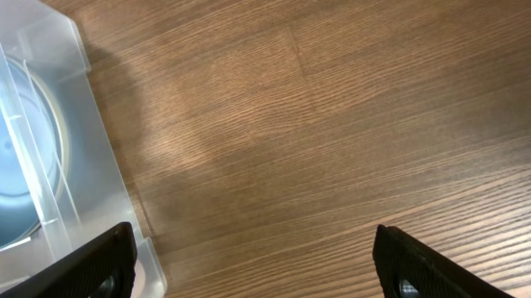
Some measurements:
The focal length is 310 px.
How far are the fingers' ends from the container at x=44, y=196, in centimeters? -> 21.0 cm
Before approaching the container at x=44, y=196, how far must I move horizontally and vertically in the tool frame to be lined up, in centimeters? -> left 16.2 cm and down 7.3 cm
